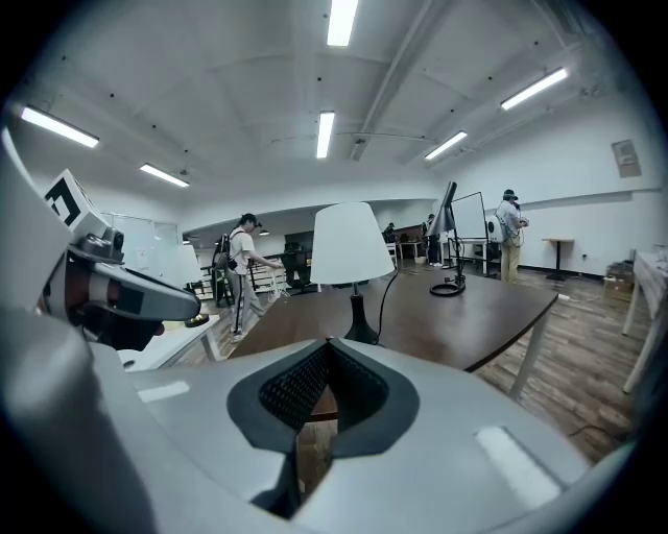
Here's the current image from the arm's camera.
Tell me the distance between the surface at 237,333 and the surface at 307,146. Use cm. Use a full sentence. -> Going straight from the surface at 237,333 to the surface at 307,146 covers 382 centimeters.
Tell me the distance between the surface at 324,252 and the surface at 363,290. Use cm. Use a full sentence. -> Going straight from the surface at 324,252 to the surface at 363,290 covers 57 centimeters.
Tell me the distance between the surface at 397,304 and the surface at 471,227. Use cm. Use a full sentence. -> Going straight from the surface at 397,304 to the surface at 471,227 covers 322 centimeters.
